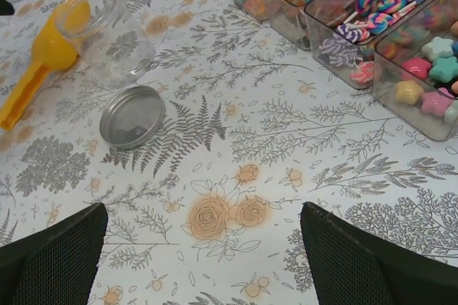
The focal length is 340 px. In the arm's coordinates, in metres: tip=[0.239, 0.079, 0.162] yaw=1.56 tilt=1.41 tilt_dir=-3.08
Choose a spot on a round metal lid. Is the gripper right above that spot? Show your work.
Round metal lid: at (131, 118)
Going straight down, the gripper lands at: (277, 278)
Offset right in the picture ≈ -0.159 m
Offset up in the picture ≈ 0.200 m
Picture right, in the arm's axes = (cos(yaw), sin(yaw)) = (cos(1.56), sin(1.56)) = (0.011, 1.000)
Picture up, in the arm's axes = (-sin(yaw), cos(yaw)) = (-1.000, 0.011)
Move = offset right × picture right + offset up × picture up = -0.159 × (0.011, 1.000) + 0.200 × (-1.000, 0.011) = (-0.202, -0.157) m
Goal = tip + move = (0.239, 0.079) + (-0.202, -0.157) = (0.037, -0.078) m
Distance to move = √((-0.202)² + (-0.157)²) = 0.256 m
Lined up (within 0.02 m)? 0.256 ≥ 0.02, so no
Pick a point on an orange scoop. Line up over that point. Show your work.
Orange scoop: at (53, 54)
Going straight down, the gripper lands at: (277, 278)
Offset right in the picture ≈ -0.286 m
Offset up in the picture ≈ 0.327 m
Picture right, in the arm's axes = (cos(yaw), sin(yaw)) = (cos(1.56), sin(1.56)) = (0.011, 1.000)
Picture up, in the arm's axes = (-sin(yaw), cos(yaw)) = (-1.000, 0.011)
Move = offset right × picture right + offset up × picture up = -0.286 × (0.011, 1.000) + 0.327 × (-1.000, 0.011) = (-0.330, -0.282) m
Goal = tip + move = (0.239, 0.079) + (-0.330, -0.282) = (-0.091, -0.203) m
Distance to move = √((-0.330)² + (-0.282)²) = 0.434 m
Lined up already (within 0.02 m)? 0.434 ≥ 0.02, so no
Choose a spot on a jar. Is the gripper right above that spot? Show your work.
Jar: at (111, 41)
Going straight down, the gripper lands at: (277, 278)
Offset right in the picture ≈ -0.163 m
Offset up in the picture ≈ 0.281 m
Picture right, in the arm's axes = (cos(yaw), sin(yaw)) = (cos(1.56), sin(1.56)) = (0.011, 1.000)
Picture up, in the arm's axes = (-sin(yaw), cos(yaw)) = (-1.000, 0.011)
Move = offset right × picture right + offset up × picture up = -0.163 × (0.011, 1.000) + 0.281 × (-1.000, 0.011) = (-0.283, -0.160) m
Goal = tip + move = (0.239, 0.079) + (-0.283, -0.160) = (-0.044, -0.081) m
Distance to move = √((-0.283)² + (-0.160)²) = 0.325 m
Lined up (within 0.02 m)? 0.325 ≥ 0.02, so no
